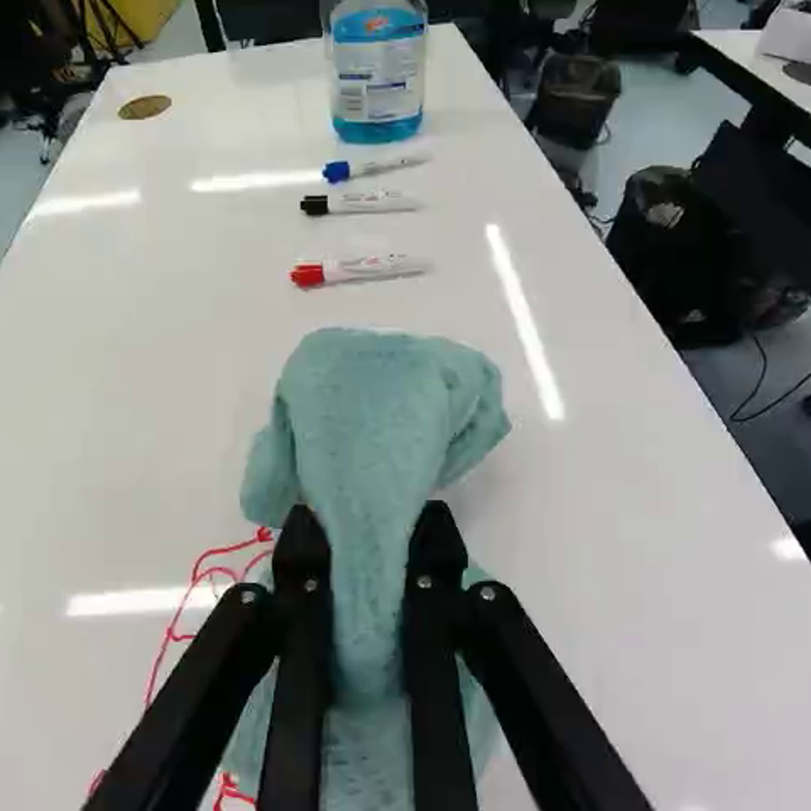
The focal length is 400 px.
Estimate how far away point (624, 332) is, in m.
0.319
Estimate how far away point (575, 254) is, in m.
0.369
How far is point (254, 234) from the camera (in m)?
0.410
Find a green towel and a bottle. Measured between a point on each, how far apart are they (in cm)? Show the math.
Green towel: at (384, 414), depth ≈ 14.6 cm
Bottle: at (375, 38), depth ≈ 40.6 cm
Offset in the image plane ≈ 39.1 cm
Depth offset = 40.6 - 14.6 = 26.0 cm
Total distance = √(offset in the image plane² + depth offset²) = √(39.1² + 26.0²) = 47.0 cm
